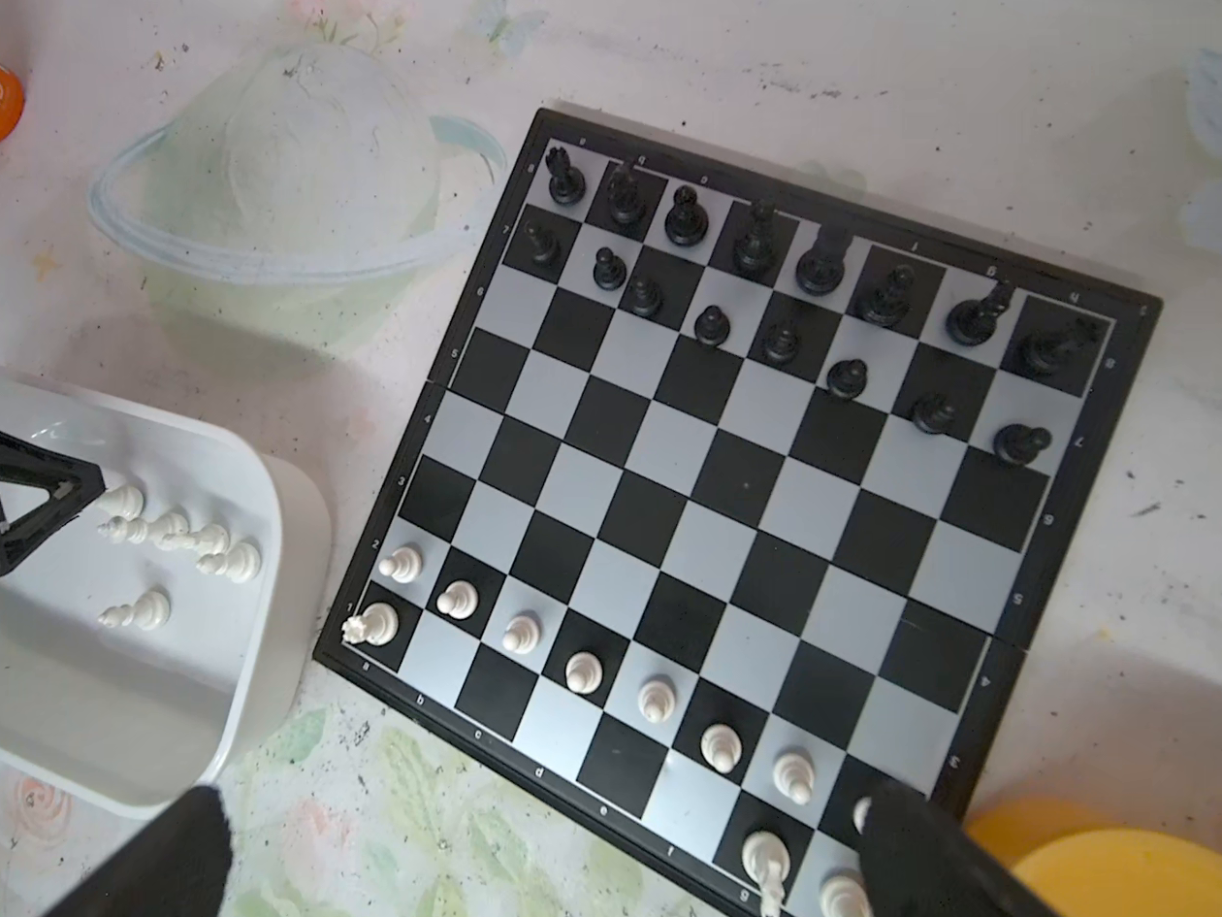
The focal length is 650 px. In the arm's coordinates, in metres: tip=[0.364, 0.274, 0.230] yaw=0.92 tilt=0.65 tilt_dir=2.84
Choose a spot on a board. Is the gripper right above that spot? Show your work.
Board: pixel (722, 518)
Going straight down, the gripper lands at: (654, 633)
Offset right in the picture ≈ 0.031 m
Offset up in the picture ≈ 0.047 m
Picture right, in the arm's axes = (cos(yaw), sin(yaw)) = (cos(0.92), sin(0.92)) = (0.606, 0.796)
Picture up, in the arm's axes = (-sin(yaw), cos(yaw)) = (-0.796, 0.606)
Move = offset right × picture right + offset up × picture up = 0.031 × (0.606, 0.796) + 0.047 × (-0.796, 0.606) = (-0.019, 0.053) m
Goal = tip + move = (0.364, 0.274) + (-0.019, 0.053) = (0.345, 0.327) m
Length of the move = √((-0.019)² + 0.053²) = 0.056 m
Lined up (within 0.02 m)? 0.056 ≥ 0.02, so no
